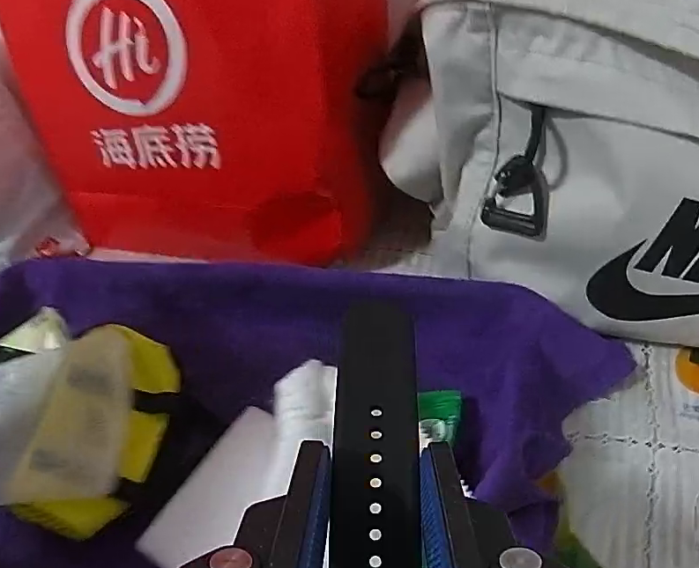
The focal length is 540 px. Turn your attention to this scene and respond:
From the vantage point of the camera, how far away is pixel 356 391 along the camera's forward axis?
0.435 feet

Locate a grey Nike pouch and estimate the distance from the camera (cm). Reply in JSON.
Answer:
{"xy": [681, 170], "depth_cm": 20.9}

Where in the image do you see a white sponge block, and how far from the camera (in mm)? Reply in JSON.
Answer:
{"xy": [211, 504], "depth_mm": 193}

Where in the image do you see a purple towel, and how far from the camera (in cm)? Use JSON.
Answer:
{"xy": [268, 301], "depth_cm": 29.3}

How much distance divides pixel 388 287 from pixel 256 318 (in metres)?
0.076

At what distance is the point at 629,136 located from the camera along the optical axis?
214 mm

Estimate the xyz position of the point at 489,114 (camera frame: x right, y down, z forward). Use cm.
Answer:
(6.8, -8.4, 25.2)

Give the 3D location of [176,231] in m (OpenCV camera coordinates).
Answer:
(-0.115, -0.036, 0.347)

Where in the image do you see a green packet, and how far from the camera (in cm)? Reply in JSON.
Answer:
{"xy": [440, 413], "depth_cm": 23.8}

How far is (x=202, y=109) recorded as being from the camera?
10.92 inches

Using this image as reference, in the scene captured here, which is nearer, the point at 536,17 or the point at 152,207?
the point at 536,17

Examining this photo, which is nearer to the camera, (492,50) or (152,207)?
(492,50)

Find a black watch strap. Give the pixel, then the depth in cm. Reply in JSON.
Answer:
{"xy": [373, 470], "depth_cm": 11.7}

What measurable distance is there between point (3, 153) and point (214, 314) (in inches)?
8.82

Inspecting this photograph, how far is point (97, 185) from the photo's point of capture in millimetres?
346

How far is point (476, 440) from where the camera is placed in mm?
224

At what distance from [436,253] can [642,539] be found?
191 mm

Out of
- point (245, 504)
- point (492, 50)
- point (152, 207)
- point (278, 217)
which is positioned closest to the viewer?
point (245, 504)

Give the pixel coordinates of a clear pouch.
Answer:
(92, 416)

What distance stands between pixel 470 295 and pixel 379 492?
16.5 centimetres

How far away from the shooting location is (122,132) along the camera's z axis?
0.303 meters

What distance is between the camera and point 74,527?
0.196 meters

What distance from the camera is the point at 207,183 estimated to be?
310mm
